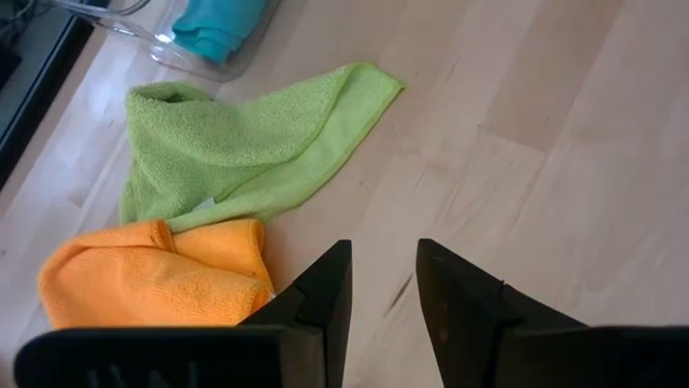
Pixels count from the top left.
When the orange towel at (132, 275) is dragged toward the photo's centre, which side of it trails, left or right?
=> Left
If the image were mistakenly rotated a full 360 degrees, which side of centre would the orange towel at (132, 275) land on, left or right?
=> Left
